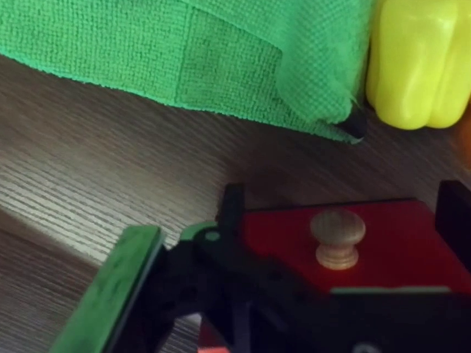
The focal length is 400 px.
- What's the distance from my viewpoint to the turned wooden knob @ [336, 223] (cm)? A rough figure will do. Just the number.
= 15
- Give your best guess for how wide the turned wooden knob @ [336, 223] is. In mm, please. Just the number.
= 16
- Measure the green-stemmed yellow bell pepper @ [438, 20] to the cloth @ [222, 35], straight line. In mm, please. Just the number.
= 91
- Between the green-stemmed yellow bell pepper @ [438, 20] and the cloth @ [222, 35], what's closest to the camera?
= green-stemmed yellow bell pepper
